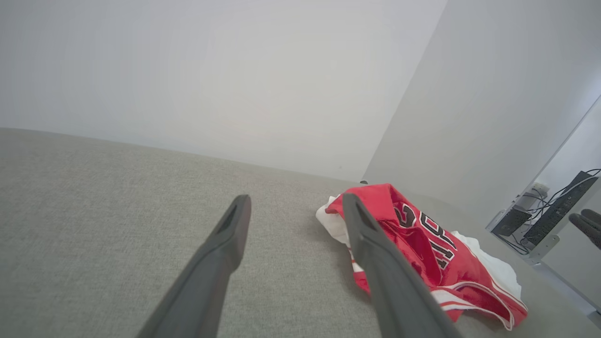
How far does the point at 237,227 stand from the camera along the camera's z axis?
0.081 m

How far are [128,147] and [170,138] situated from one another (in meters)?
0.197

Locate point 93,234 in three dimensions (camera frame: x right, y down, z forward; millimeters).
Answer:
(-197, 69, 217)

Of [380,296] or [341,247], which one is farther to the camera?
[341,247]

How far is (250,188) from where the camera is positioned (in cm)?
35.2

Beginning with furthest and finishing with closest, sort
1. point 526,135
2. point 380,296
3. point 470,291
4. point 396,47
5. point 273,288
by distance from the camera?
point 526,135 → point 396,47 → point 470,291 → point 273,288 → point 380,296

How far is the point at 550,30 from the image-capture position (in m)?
0.700

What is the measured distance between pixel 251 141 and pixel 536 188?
1421mm

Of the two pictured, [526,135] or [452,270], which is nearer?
[452,270]

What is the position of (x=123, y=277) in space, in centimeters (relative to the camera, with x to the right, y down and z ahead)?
(-14.8, 9.7, 19.1)

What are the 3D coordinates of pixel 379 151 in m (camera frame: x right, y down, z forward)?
(0.270, -0.037, 0.775)

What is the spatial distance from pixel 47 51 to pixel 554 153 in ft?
5.786

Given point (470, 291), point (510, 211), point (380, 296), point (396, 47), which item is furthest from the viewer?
point (510, 211)

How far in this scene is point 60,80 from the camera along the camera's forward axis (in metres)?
0.453

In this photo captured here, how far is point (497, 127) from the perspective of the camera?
2.799ft

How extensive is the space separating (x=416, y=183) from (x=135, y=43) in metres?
0.951

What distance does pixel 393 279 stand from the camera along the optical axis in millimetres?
62

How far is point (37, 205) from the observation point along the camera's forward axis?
226 mm

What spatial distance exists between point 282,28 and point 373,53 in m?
0.243

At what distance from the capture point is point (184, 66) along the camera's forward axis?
50.1 cm

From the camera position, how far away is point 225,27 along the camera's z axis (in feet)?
1.587

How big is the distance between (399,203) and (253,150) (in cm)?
43.1

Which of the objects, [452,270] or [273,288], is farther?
[452,270]
